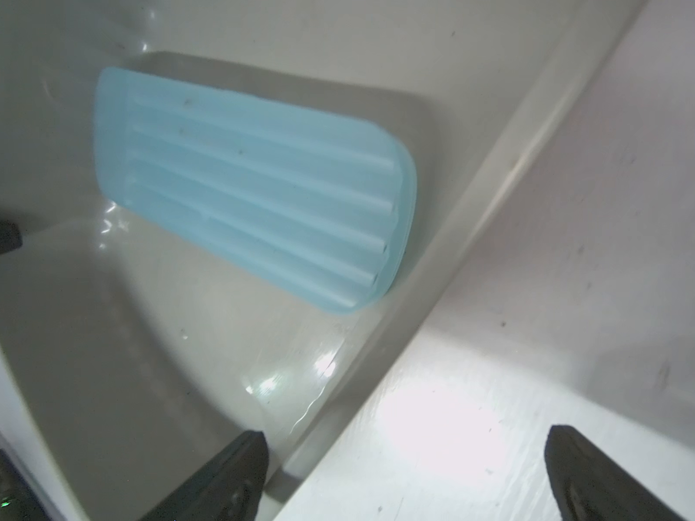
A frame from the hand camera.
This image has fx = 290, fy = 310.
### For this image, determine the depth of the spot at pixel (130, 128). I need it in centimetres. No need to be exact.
17 centimetres

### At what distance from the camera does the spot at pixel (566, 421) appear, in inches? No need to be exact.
4 inches

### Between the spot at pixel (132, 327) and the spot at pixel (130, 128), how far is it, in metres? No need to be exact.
0.11 metres

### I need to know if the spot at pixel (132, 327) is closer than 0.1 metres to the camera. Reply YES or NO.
NO

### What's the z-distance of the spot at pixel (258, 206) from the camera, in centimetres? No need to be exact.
14 centimetres

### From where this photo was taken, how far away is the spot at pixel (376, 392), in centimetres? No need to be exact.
14 centimetres

